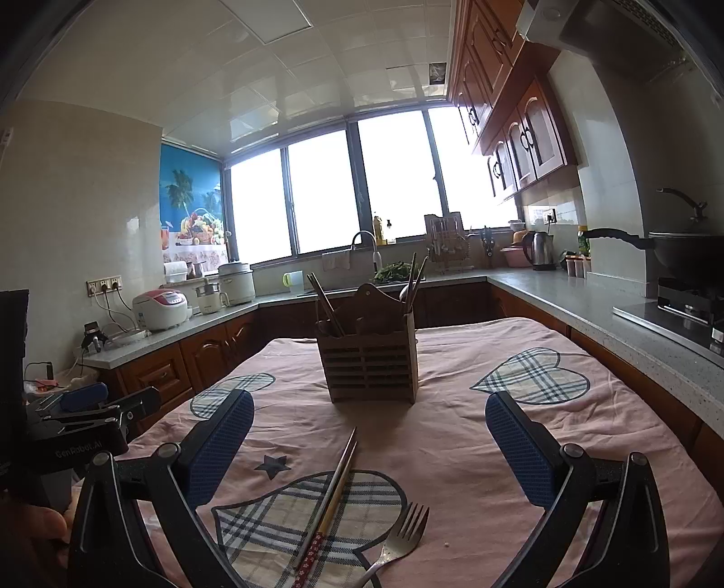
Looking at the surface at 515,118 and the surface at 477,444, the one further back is the surface at 515,118.
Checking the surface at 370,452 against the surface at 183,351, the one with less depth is the surface at 370,452.
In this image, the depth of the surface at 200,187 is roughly 200 cm.
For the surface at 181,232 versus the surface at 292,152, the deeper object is the surface at 292,152.
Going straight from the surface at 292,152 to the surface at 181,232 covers 124 cm.
